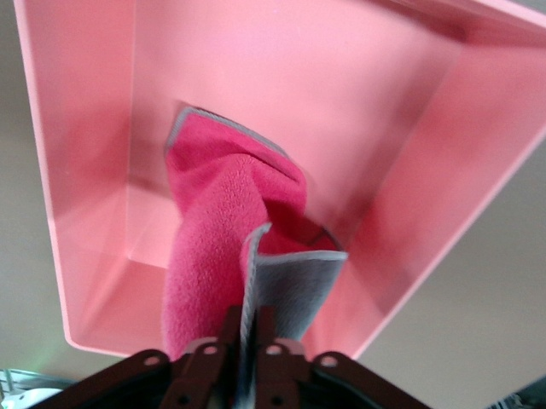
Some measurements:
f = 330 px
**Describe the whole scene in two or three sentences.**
A dark gripper at the bottom of the view is over a pink bin with a bright pink and grey cloth in front of its jaws. The bin sits on a plain grey surface. Parts of other objects show at the bottom corners of the photo.

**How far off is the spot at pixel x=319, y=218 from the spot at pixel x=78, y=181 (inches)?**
Estimated: 8.1 inches.

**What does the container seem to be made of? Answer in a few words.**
Smooth, shiny plastic

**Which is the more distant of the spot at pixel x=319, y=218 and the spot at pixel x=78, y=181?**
The spot at pixel x=319, y=218 is deeper.

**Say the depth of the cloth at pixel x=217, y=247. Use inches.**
Its depth is about 7.4 inches.

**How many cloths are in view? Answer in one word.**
One

